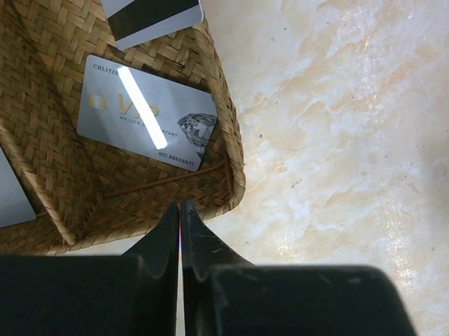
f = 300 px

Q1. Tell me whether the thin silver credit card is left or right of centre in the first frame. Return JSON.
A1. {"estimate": "left"}

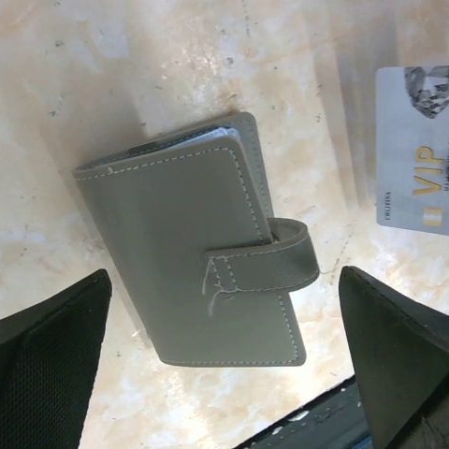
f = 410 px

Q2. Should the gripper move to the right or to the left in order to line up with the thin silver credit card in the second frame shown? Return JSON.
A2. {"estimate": "right"}

